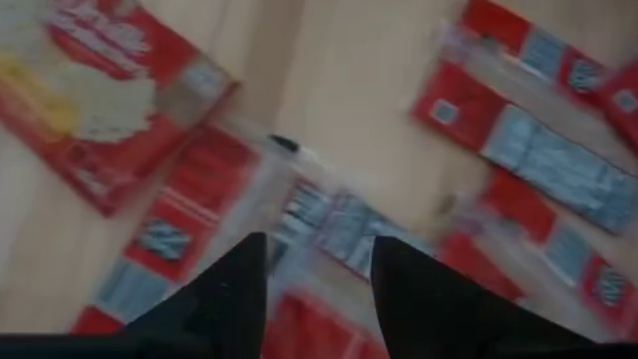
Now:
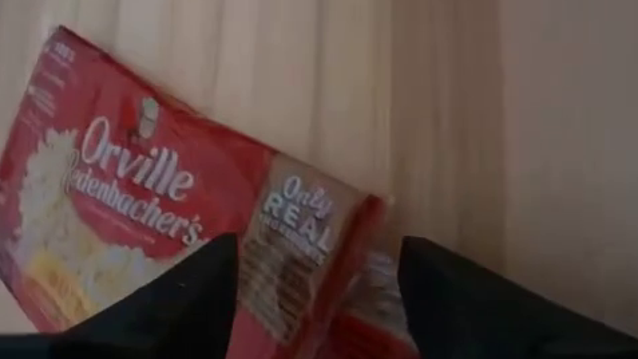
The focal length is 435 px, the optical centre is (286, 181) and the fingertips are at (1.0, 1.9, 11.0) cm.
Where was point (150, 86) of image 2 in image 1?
out of view
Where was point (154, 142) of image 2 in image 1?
[127, 20]
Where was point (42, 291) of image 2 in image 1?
out of view
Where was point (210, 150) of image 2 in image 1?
[164, 38]
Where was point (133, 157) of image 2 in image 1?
[109, 22]
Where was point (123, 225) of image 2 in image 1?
[93, 56]
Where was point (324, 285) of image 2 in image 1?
[209, 111]
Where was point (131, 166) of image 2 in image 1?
[107, 27]
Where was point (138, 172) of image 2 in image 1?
[110, 31]
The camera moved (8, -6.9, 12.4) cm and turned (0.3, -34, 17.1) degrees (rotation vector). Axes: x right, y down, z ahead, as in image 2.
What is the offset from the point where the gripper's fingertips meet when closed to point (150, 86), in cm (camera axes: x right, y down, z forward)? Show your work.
In image 1: out of view, so can't triangulate
Depth by eye ≈ 14.7 cm
Right of the camera = (x - centre x) * depth / focal length = (150 - 286) * 14.7 / 435 = -4.6 cm
Down from the camera = (y - centre y) * depth / focal length = (86 - 181) * 14.7 / 435 = -3.2 cm
From the fingertips = (right, down, depth) - fingertips = (-4.6, -3.2, 14.7) - (1.0, 1.9, 11.0) = (-5.6, -5.1, 3.7) cm
Would the fingertips close on that exact spot? no
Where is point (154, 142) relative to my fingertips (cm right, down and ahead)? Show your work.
In image 1: (127, 20)
Lens distortion: small
Without the rotation = (127, 20) rotated by (-0.3, 34, -17.1) degrees = (352, 45)
Shift in x = 352 - 154 = 198 px
Pixels from centre = 352 - 286 = 66 px
Depth = (focal length * move right - pixels from centre * move ahead) / shift = (435 * 8 - 66 * 12.4) / 198 = (3480 - 818.4) / 198 = 2661.6 / 198 = 13.4 cm
Right of the camera = (x - centre x) * depth / focal length = (154 - 286) * 13.4 / 435 = -4.1 cm
Down from the camera = (y - centre y) * depth / focal length = (142 - 181) * 13.4 / 435 = -1.2 cm
From the fingertips = (right, down, depth) - fingertips = (-4.1, -1.2, 13.4) - (1.0, 1.9, 11.0) = (-5.1, -3.1, 2.4) cm
Would the fingertips close on that exact spot? no
